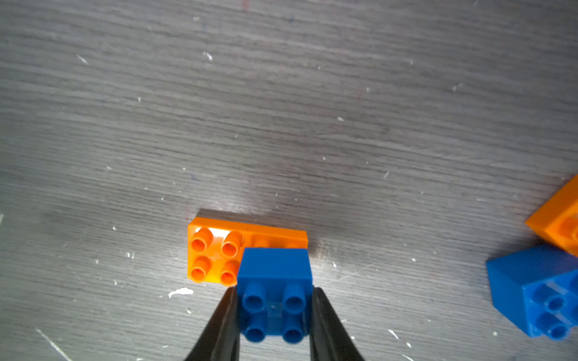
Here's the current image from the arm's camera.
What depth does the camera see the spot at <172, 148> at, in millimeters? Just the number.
106
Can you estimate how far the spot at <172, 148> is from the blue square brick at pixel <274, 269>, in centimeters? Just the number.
7.7
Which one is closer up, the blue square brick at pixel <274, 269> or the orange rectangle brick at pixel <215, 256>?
blue square brick
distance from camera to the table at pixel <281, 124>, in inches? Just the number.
4.0
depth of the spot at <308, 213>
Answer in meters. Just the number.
0.111
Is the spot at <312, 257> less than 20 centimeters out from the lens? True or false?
true
